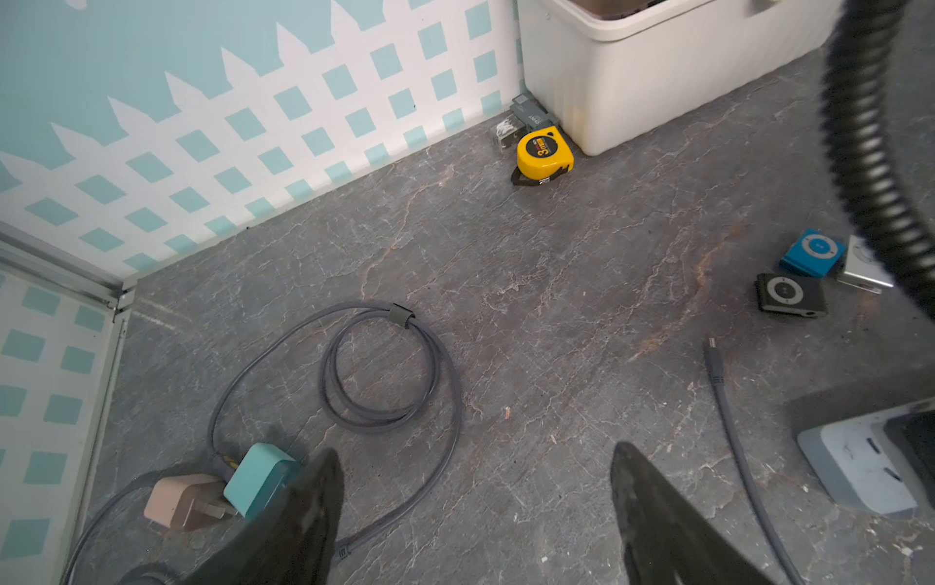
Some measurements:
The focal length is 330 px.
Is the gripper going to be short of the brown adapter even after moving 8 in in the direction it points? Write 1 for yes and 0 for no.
0

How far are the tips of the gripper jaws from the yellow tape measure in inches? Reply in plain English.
From the end effector fingertips to the yellow tape measure it is 12.9 in.

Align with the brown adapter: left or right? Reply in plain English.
With respect to the fingers, the brown adapter is located on the left.

